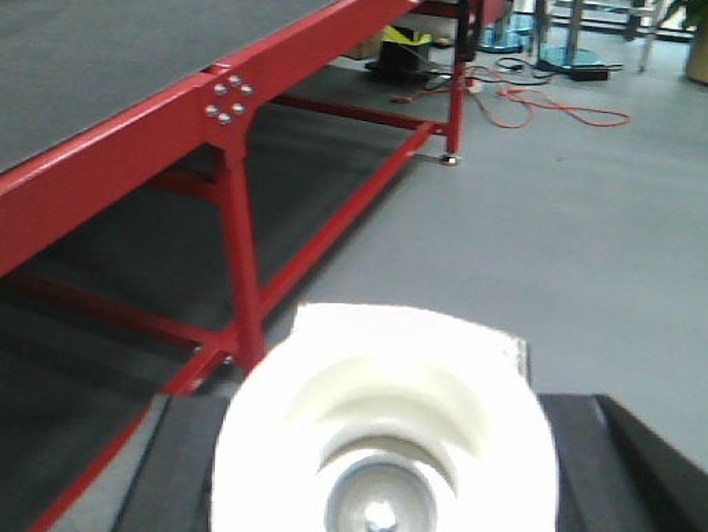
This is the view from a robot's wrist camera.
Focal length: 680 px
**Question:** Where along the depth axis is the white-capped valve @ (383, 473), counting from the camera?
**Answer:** 115 mm.

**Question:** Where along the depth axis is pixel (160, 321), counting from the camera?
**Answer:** 1737 mm.

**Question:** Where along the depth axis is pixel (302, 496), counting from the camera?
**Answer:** 107 mm.

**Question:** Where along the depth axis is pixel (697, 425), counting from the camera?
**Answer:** 1488 mm.

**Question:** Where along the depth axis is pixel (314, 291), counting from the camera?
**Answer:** 1953 mm.

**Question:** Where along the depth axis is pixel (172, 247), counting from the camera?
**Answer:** 2126 mm.

